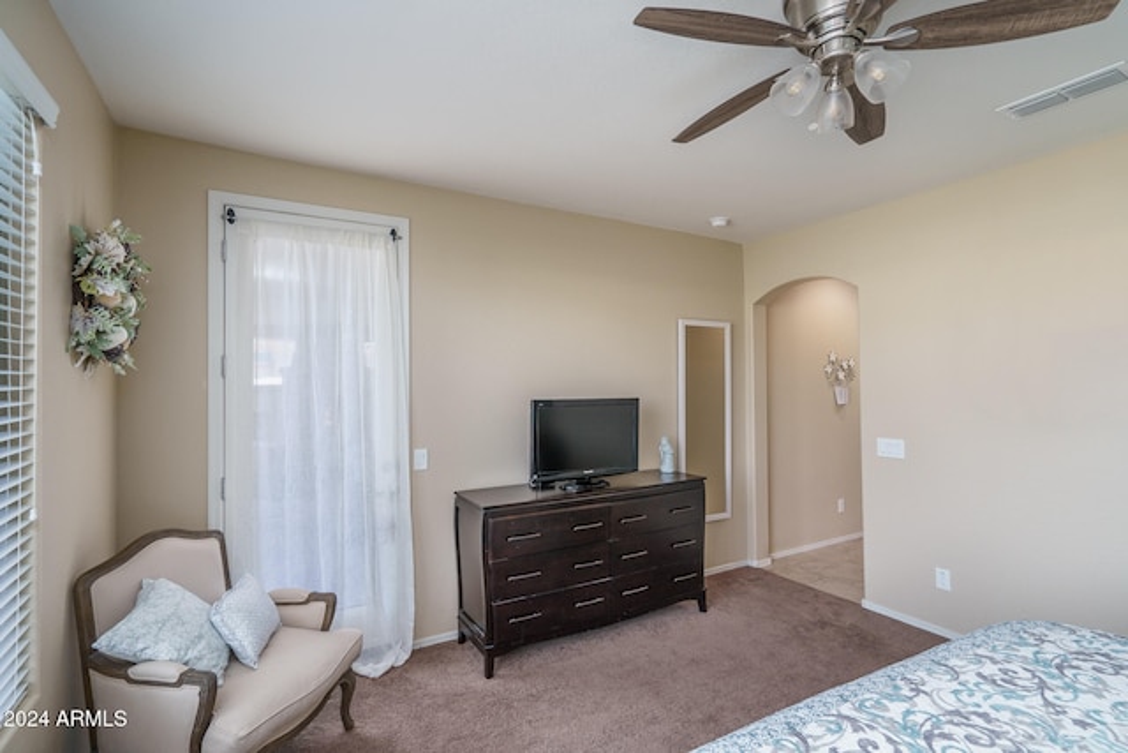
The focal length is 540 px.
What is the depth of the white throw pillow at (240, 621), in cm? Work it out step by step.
Edges: (213, 603), (259, 661)
True size ≈ 29.1 cm
Apparent size = √((259 - 213)² + (661 - 603)²) = 74 px
Distance = focal length × true size / apparent size = 540 × 29.1 / 74 = 212.4 cm
